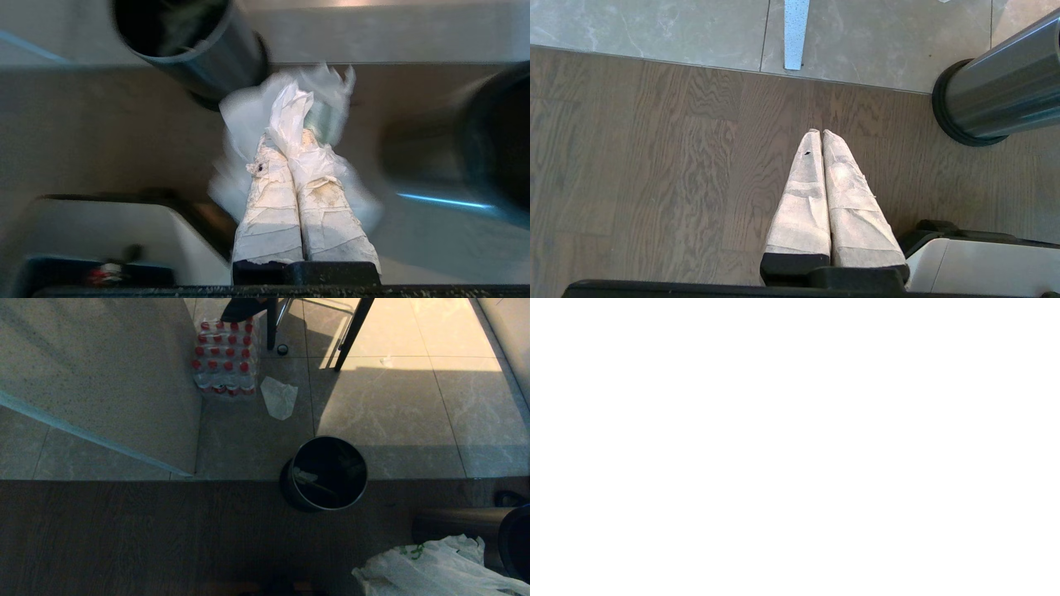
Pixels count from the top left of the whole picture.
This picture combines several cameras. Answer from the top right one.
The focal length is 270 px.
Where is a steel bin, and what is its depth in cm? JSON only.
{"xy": [998, 100], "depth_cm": 52.9}
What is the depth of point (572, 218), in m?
0.641
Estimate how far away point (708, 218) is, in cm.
64.9
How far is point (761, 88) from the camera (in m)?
0.694
